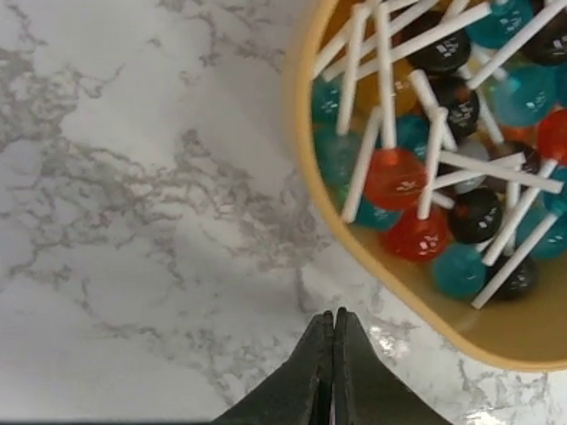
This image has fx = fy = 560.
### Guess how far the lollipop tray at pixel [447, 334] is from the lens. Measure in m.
About 0.116 m.

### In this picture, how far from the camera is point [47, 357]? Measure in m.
About 0.150 m.

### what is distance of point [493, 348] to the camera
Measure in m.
About 0.117 m.

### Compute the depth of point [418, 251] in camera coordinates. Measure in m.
About 0.135 m.

